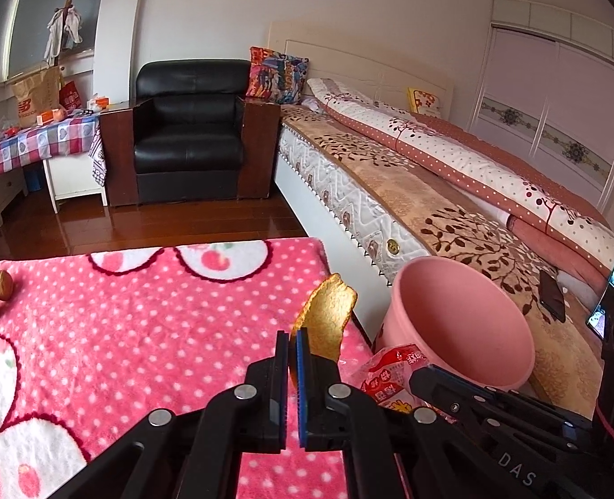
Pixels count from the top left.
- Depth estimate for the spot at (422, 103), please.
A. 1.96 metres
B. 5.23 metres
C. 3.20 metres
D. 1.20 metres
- A
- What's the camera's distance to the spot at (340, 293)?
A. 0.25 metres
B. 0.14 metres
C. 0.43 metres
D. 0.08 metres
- B
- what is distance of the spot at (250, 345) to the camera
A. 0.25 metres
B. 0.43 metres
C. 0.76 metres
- A
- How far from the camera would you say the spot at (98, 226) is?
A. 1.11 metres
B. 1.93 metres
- A
